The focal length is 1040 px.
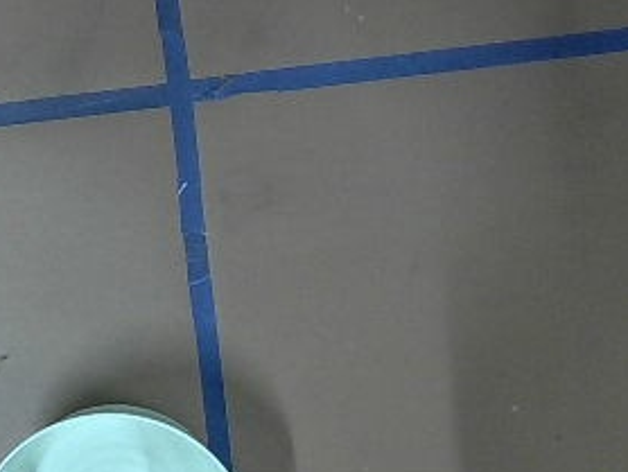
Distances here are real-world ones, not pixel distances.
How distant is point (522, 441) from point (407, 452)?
0.05m

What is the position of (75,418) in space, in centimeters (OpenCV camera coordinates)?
(-9.8, 7.6, 42.3)

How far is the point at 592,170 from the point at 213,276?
174 mm

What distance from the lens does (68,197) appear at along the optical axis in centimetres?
45.2

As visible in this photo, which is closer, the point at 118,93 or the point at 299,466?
the point at 118,93

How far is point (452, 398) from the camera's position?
1.608 feet

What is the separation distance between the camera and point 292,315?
1.555ft

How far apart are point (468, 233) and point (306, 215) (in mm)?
73

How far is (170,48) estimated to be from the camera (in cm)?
44.7

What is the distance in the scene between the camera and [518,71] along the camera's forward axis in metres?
0.47

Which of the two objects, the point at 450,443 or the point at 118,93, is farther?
the point at 450,443

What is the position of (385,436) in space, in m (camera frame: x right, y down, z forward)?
(0.032, 0.093, 0.490)

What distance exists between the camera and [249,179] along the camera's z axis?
0.46 metres

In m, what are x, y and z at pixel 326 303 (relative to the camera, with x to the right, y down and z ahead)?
(0.005, 0.031, 0.475)

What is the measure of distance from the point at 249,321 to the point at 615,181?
174mm

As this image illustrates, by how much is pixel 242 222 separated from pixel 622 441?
0.675ft

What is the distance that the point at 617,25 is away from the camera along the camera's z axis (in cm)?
46.8

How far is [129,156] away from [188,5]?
0.229ft

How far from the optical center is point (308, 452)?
487 mm

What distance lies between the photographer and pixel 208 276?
0.47m
